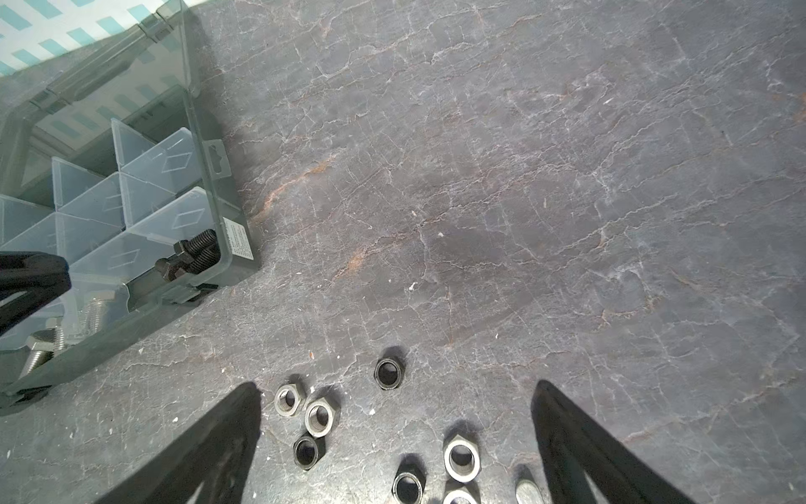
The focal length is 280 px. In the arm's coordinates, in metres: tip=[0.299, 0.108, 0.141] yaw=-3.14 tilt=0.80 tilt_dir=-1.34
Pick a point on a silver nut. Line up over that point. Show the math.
Silver nut: pixel (460, 454)
Spot straight below the gripper: (432, 365)
Error right in the image ≈ 0.017 m
Error up in the image ≈ -0.053 m
Image right, in the arm's axes = (cos(yaw), sin(yaw)) = (cos(-3.14), sin(-3.14)) = (-1.000, -0.002)
Image up, in the arm's axes = (-sin(yaw), cos(yaw)) = (0.002, -1.000)
Move = error right × image right + error up × image up = 0.017 × (-1.000, -0.002) + (-0.053) × (0.002, -1.000) = (-0.017, 0.053) m
New position = tip + move = (0.299, 0.108) + (-0.017, 0.053) = (0.282, 0.161) m
Length of the move = √((-0.017)² + 0.053²) = 0.056 m
Lined up already (within 0.02 m)? 0.056 ≥ 0.02, so no
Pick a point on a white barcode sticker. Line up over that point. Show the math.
White barcode sticker: pixel (236, 232)
Spot straight below the gripper: (432, 365)
Error right in the image ≈ -0.166 m
Error up in the image ≈ 0.104 m
Image right, in the arm's axes = (cos(yaw), sin(yaw)) = (cos(-3.14), sin(-3.14)) = (-1.000, -0.002)
Image up, in the arm's axes = (-sin(yaw), cos(yaw)) = (0.002, -1.000)
Move = error right × image right + error up × image up = -0.166 × (-1.000, -0.002) + 0.104 × (0.002, -1.000) = (0.166, -0.104) m
New position = tip + move = (0.299, 0.108) + (0.166, -0.104) = (0.465, 0.004) m
Length of the move = √(0.166² + (-0.104)²) = 0.196 m
Lined up already (within 0.02 m)? 0.196 ≥ 0.02, so no
